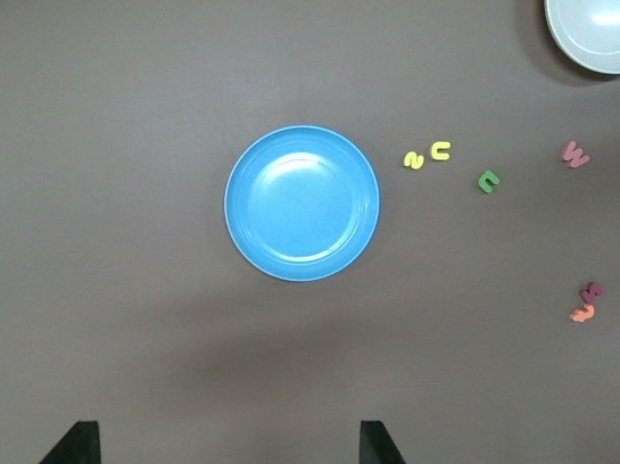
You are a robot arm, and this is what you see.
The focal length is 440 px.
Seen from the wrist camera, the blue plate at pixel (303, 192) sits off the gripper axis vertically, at 4.6 inches up.
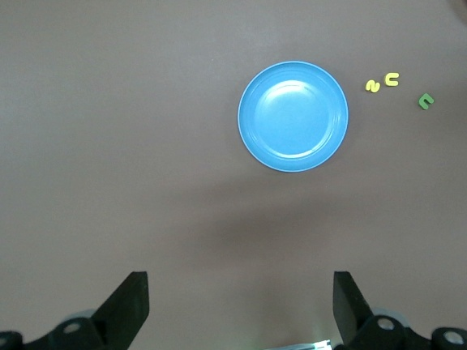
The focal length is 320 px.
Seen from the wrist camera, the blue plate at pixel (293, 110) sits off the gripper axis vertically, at 4.5 inches up.
